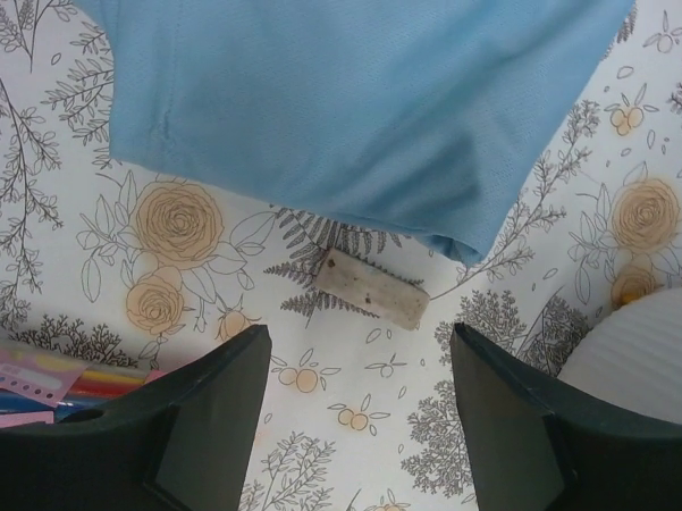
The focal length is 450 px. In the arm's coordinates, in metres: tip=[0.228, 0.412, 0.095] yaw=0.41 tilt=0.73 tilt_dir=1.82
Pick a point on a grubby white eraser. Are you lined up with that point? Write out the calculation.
Grubby white eraser: pixel (348, 278)
Spot straight below the gripper: (341, 298)
Error right in the image: about 0.004 m
Error up in the image: about 0.009 m
Image right, in the arm's axes = (cos(yaw), sin(yaw)) = (cos(0.41), sin(0.41)) = (0.917, 0.399)
Image up, in the arm's axes = (-sin(yaw), cos(yaw)) = (-0.399, 0.917)
Move = error right * image right + error up * image up = 0.004 * (0.917, 0.399) + 0.009 * (-0.399, 0.917) = (0.000, 0.010) m
Target = tip + move = (0.228, 0.412) + (0.000, 0.010) = (0.228, 0.422) m
Distance to move = sqrt(0.000^2 + 0.010^2) = 0.010 m
Lined up (within 0.02 m)? 0.010 < 0.02, so yes
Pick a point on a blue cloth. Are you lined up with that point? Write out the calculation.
Blue cloth: pixel (402, 116)
Spot straight below the gripper: (341, 298)
Error right in the image: about 0.025 m
Error up in the image: about 0.081 m
Image right, in the arm's axes = (cos(yaw), sin(yaw)) = (cos(0.41), sin(0.41)) = (0.917, 0.399)
Image up, in the arm's axes = (-sin(yaw), cos(yaw)) = (-0.399, 0.917)
Move = error right * image right + error up * image up = 0.025 * (0.917, 0.399) + 0.081 * (-0.399, 0.917) = (-0.009, 0.084) m
Target = tip + move = (0.228, 0.412) + (-0.009, 0.084) = (0.219, 0.496) m
Distance to move = sqrt((-0.009)^2 + 0.084^2) = 0.084 m
Lined up (within 0.02 m)? 0.084 >= 0.02, so no
